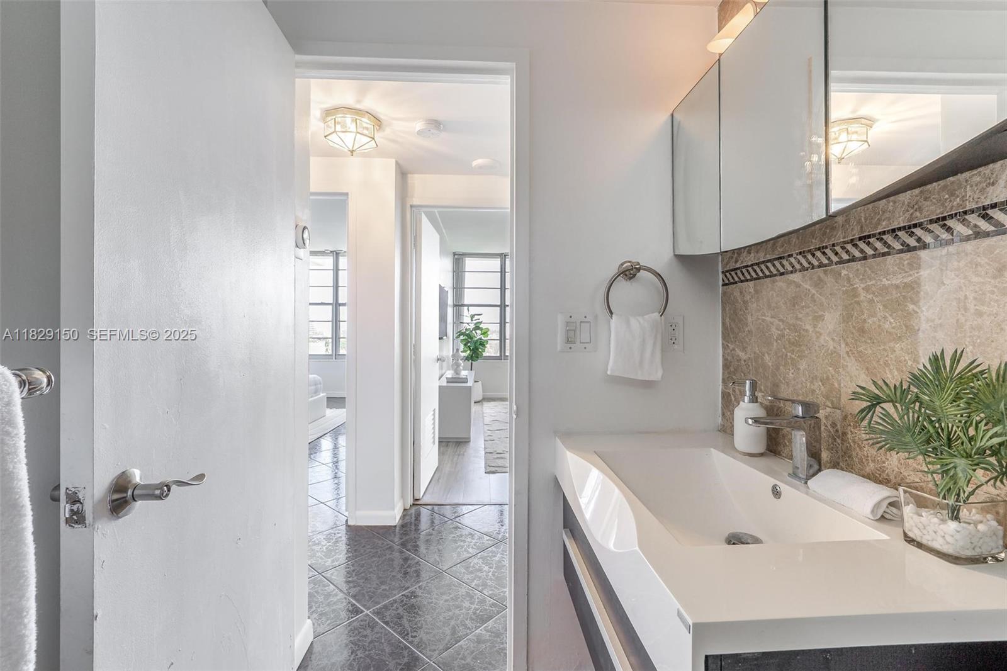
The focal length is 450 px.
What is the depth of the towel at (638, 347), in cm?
133.5
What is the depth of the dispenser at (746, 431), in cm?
114.7
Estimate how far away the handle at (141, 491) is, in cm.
65.4
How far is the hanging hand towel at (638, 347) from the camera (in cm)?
133.5
